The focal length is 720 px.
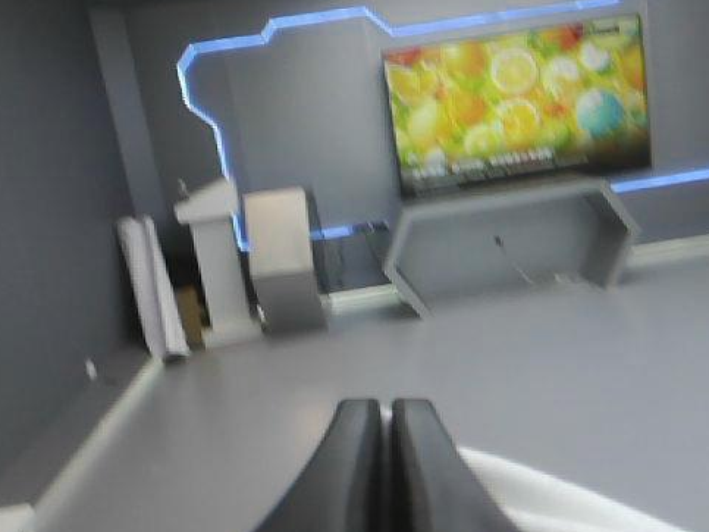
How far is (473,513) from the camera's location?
8.1 cm

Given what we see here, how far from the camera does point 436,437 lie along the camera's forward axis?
10.2cm

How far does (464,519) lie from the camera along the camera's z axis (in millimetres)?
80

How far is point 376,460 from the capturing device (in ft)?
0.331

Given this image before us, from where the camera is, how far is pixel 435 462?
9.4 cm

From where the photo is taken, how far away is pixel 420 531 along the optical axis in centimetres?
8.0
